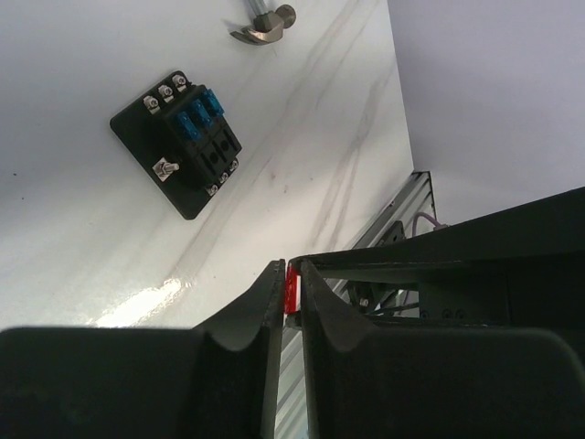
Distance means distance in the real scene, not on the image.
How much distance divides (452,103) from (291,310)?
61.0 centimetres

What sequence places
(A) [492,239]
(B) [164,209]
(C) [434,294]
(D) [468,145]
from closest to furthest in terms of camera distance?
(A) [492,239], (C) [434,294], (B) [164,209], (D) [468,145]

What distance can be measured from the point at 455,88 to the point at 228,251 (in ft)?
1.74

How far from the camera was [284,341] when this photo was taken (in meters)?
0.34

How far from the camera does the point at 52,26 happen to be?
0.19 meters

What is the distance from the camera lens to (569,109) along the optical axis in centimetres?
55.4

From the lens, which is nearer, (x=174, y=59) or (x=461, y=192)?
(x=174, y=59)

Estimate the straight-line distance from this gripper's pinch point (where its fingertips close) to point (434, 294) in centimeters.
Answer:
8.7

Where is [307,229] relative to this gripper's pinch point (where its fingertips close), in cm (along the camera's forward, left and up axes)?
(24.0, -2.3, 0.9)

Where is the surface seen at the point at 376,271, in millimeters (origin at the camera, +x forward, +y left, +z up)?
(155, -36, -22)

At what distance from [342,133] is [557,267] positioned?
0.35 m

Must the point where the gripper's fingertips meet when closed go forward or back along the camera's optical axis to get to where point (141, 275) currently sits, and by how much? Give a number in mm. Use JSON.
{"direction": "forward", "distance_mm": 83}

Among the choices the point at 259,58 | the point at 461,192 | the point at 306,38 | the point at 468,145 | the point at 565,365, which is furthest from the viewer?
the point at 461,192

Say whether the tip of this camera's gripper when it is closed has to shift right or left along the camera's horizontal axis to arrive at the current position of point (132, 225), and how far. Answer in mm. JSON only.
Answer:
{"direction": "left", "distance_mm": 96}

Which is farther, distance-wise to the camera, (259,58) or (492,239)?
(259,58)

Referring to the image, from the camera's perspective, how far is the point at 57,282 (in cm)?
19.2

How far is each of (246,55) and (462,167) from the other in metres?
0.53

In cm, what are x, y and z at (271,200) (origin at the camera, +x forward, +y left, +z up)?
(34.0, 2.0, 1.9)

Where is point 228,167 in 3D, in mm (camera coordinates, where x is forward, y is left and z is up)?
(284, 51, 42)

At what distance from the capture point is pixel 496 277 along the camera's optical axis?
0.15m

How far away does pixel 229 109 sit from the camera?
0.30 meters

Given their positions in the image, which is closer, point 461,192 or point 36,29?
point 36,29

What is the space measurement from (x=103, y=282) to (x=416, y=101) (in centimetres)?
61.7

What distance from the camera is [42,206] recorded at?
0.614 feet

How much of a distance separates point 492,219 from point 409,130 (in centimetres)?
60.5

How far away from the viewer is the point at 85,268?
204mm

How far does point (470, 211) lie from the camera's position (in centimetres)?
73.7
